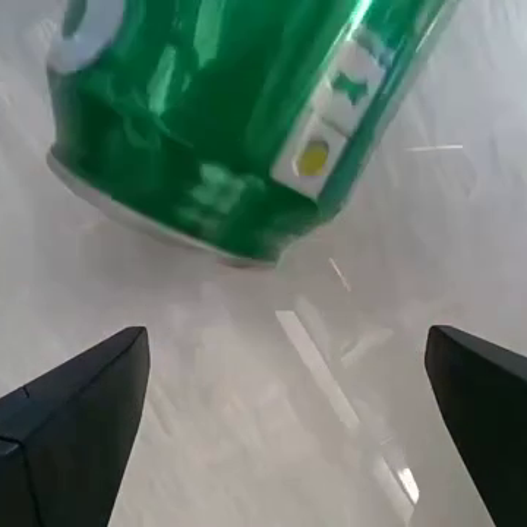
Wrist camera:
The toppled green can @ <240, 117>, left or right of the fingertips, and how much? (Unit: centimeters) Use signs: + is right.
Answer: -1.2
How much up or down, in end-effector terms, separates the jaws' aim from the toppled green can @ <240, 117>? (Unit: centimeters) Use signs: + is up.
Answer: 5.1
